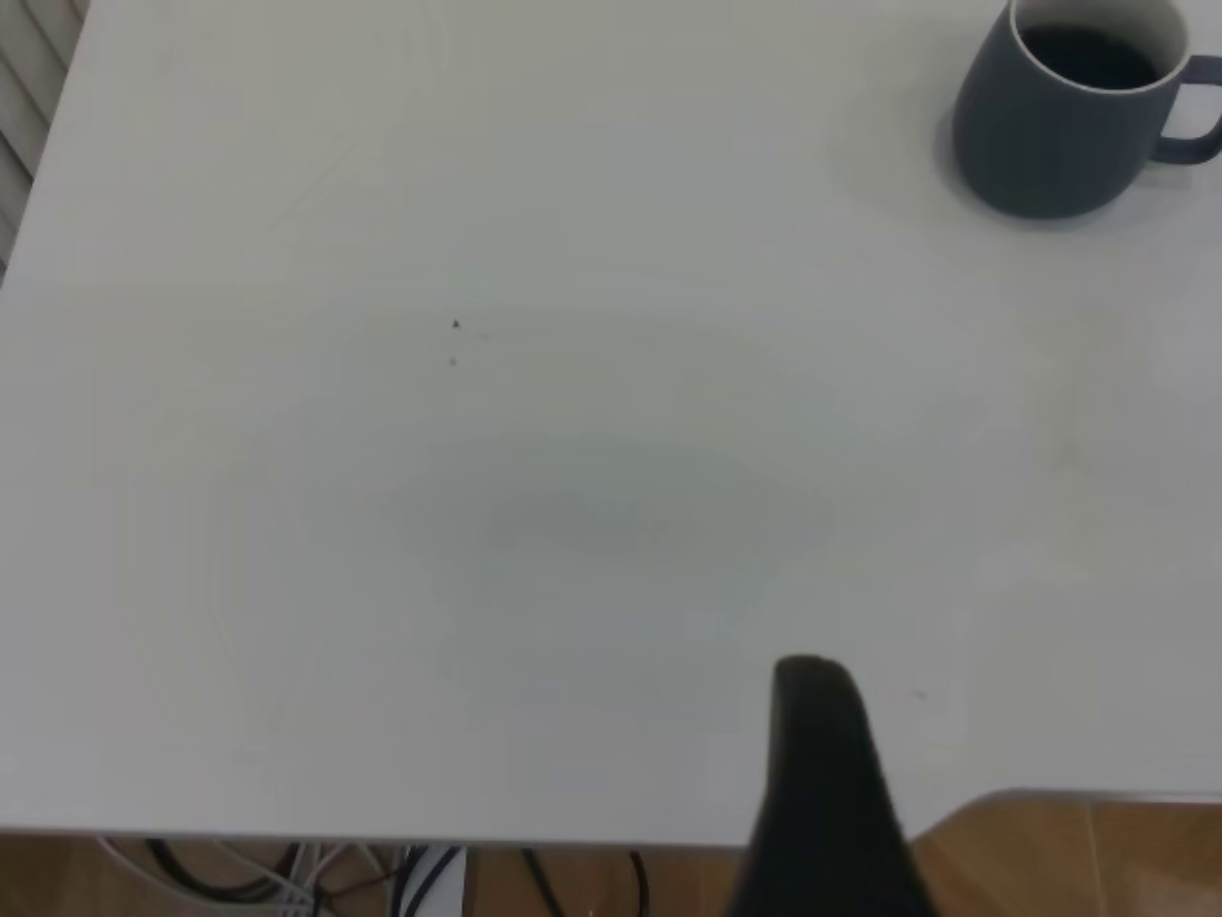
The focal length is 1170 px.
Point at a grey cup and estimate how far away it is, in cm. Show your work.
Location: (1072, 115)
Opposite edges: (953, 109), (1171, 109)
Span in the image = 1171 − 953 = 218 px
Actual span ≈ 9.7 cm
Distance = focal length × actual span ÷ span in the image = 1170 × 9.7 ÷ 218 = 52.1 cm
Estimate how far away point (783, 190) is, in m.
0.56
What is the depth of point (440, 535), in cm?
48.6
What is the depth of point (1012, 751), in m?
0.45
